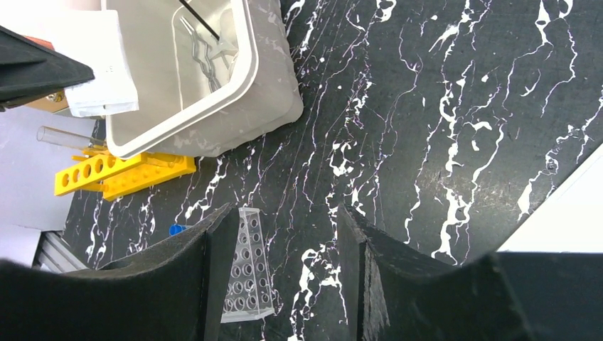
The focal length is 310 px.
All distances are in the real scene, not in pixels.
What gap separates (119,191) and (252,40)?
420 mm

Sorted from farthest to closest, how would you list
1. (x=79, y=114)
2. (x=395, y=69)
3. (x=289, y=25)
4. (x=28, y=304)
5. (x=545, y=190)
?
(x=289, y=25) > (x=395, y=69) > (x=79, y=114) > (x=545, y=190) > (x=28, y=304)

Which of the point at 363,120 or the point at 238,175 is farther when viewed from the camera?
the point at 238,175

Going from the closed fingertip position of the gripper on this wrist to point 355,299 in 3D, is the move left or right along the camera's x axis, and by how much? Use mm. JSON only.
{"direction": "right", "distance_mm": 25}

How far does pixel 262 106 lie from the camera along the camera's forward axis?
0.318m

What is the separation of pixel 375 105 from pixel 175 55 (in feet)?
1.058

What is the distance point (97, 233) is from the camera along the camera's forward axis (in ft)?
1.950

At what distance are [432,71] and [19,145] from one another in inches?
29.75

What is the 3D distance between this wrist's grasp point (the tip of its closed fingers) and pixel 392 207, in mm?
208

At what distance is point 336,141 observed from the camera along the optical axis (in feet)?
1.218

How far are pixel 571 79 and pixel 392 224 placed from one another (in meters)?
0.204

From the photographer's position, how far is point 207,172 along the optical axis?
470mm

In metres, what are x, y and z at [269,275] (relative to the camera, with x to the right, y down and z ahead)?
(-0.041, 0.129, 0.388)

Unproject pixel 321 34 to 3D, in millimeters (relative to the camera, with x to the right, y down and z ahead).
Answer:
(26, -183, 402)

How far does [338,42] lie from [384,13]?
6.2 cm

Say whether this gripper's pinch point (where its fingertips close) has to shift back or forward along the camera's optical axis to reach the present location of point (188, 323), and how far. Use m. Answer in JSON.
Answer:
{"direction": "back", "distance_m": 0.069}

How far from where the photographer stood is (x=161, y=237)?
50.1cm

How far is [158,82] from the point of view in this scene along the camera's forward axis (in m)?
0.427

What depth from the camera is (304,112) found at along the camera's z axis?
39.9 cm

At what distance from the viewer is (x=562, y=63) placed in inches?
10.74

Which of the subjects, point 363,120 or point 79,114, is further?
point 363,120

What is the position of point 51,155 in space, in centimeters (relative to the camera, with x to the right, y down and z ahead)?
(-53.6, -4.0, 65.2)

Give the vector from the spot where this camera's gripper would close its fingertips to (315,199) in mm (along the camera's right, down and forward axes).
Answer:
(24, 13, 225)

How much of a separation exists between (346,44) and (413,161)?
0.560 feet

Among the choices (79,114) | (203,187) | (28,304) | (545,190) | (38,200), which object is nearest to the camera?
(28,304)

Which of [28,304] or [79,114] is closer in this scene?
[28,304]

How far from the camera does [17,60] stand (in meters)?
0.254
